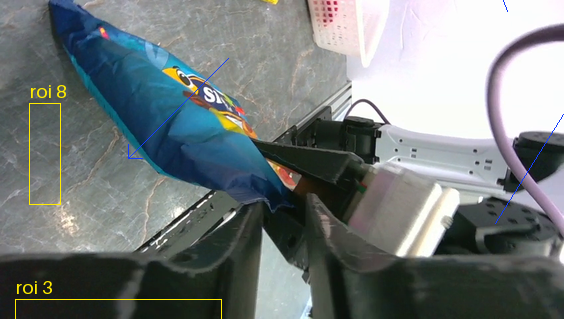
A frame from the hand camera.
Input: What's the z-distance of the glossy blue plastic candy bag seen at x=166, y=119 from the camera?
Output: 163 millimetres
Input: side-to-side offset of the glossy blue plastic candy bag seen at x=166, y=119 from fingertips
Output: 66 millimetres to the left
